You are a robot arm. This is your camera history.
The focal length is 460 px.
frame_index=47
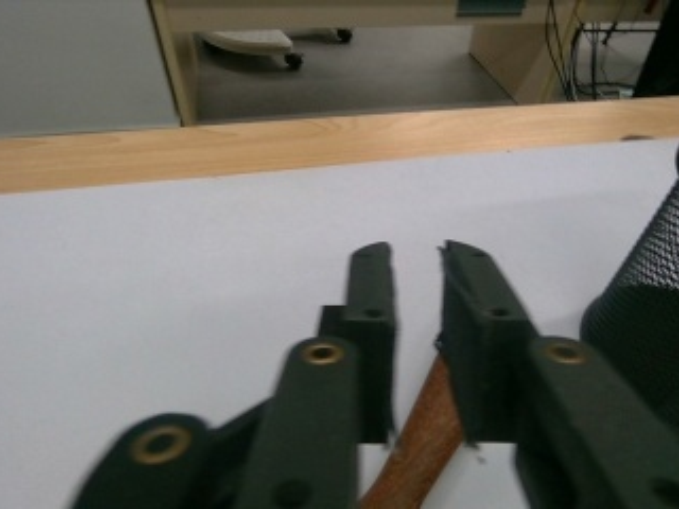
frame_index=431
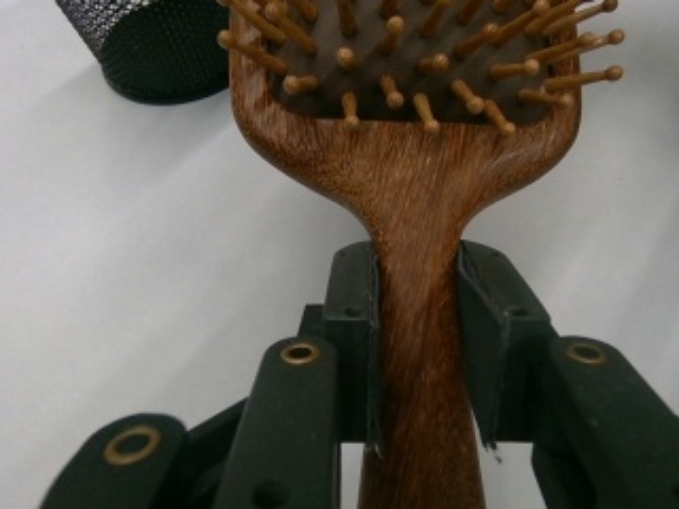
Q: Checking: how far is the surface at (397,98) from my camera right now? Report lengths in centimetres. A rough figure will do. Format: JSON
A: {"estimate_cm": 8}
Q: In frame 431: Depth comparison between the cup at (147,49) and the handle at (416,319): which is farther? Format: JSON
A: {"estimate": "cup"}
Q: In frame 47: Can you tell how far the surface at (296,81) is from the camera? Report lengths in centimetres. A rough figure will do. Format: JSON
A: {"estimate_cm": 172}
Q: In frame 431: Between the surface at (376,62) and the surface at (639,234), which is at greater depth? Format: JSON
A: {"estimate": "surface at (639,234)"}
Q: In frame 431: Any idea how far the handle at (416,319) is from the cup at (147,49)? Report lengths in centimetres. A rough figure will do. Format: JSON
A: {"estimate_cm": 18}
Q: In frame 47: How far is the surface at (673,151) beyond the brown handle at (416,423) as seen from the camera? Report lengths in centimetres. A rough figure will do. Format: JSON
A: {"estimate_cm": 15}
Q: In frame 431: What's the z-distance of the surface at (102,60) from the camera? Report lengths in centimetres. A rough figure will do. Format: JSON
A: {"estimate_cm": 22}
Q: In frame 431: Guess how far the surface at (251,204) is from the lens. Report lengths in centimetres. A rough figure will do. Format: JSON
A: {"estimate_cm": 19}
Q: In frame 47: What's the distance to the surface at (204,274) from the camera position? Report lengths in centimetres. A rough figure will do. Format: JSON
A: {"estimate_cm": 24}
